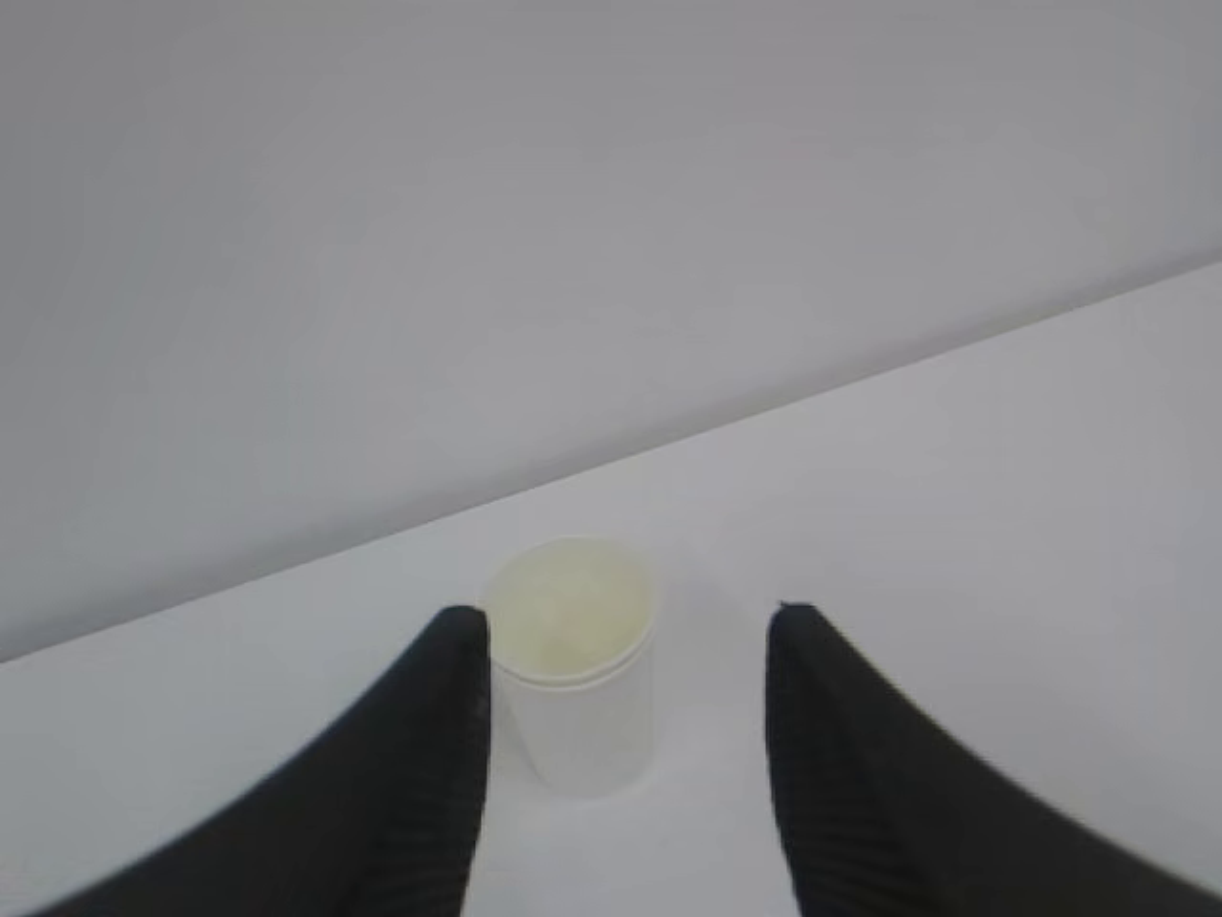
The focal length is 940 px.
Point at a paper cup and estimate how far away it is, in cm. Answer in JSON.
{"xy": [569, 606], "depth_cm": 38.2}
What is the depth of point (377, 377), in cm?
49.1
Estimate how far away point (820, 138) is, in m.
0.498
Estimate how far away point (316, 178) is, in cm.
41.5
